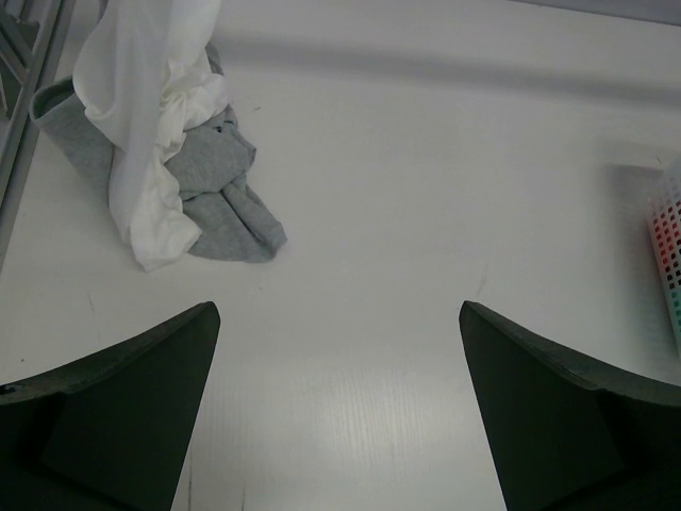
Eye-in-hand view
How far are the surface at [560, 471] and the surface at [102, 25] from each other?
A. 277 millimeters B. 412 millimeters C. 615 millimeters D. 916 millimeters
A. 277 millimeters
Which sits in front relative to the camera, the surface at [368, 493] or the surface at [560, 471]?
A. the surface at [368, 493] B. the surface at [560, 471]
B. the surface at [560, 471]
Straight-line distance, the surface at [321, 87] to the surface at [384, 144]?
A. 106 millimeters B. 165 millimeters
A. 106 millimeters
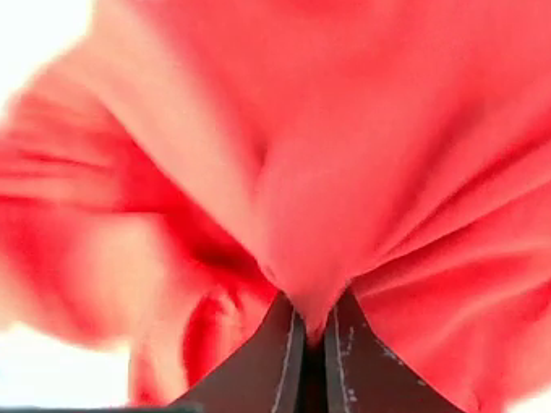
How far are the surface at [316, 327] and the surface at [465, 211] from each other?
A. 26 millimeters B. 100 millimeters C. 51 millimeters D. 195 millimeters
B. 100 millimeters
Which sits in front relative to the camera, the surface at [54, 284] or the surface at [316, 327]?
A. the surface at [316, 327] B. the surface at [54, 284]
A. the surface at [316, 327]
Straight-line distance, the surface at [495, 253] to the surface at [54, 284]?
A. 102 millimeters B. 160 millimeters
B. 160 millimeters
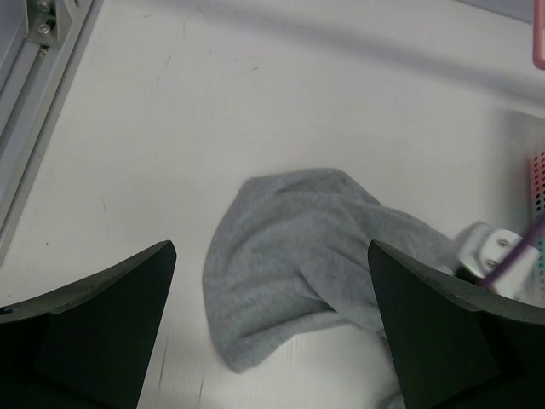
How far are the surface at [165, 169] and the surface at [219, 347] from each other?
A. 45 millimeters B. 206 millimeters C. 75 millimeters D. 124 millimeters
B. 206 millimeters
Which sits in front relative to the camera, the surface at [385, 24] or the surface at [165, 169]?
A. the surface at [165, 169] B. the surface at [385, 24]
A. the surface at [165, 169]
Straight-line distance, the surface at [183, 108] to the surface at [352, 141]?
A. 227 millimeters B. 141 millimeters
A. 227 millimeters
